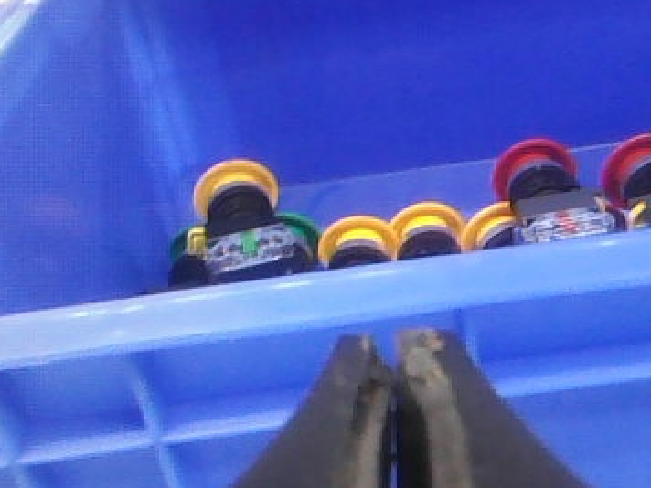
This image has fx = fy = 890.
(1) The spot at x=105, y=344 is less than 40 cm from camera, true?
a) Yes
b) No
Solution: a) Yes
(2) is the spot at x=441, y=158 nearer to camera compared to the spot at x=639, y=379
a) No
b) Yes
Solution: a) No
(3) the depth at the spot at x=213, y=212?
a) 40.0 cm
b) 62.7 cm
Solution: a) 40.0 cm
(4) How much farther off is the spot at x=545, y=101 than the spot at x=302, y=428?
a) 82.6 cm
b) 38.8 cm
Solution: b) 38.8 cm
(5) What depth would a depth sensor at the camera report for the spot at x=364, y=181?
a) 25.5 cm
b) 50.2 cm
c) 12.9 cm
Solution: b) 50.2 cm
